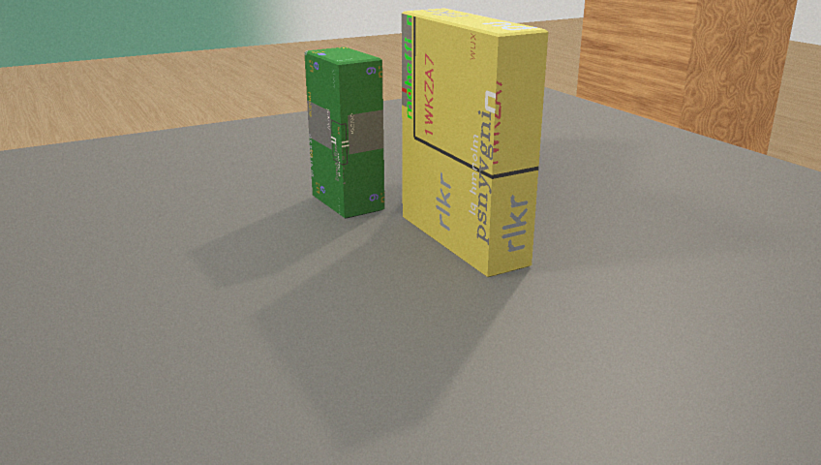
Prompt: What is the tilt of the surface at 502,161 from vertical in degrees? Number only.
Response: 0

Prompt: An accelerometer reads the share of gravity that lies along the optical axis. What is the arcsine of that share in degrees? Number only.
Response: 24

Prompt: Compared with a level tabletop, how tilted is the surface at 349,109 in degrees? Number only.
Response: 90

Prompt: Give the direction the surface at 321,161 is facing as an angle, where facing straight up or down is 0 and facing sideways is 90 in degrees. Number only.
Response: 90

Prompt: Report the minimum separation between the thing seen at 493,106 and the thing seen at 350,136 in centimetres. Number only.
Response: 1.2

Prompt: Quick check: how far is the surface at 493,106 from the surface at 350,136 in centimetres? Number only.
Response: 8.2

